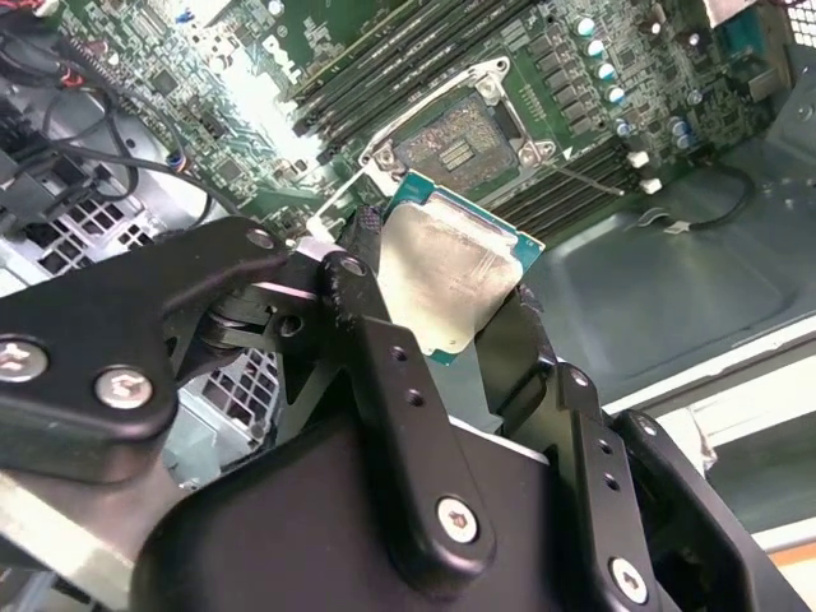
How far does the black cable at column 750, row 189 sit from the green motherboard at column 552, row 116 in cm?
About 11.2 centimetres.
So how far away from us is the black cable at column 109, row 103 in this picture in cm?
About 29.3 centimetres.
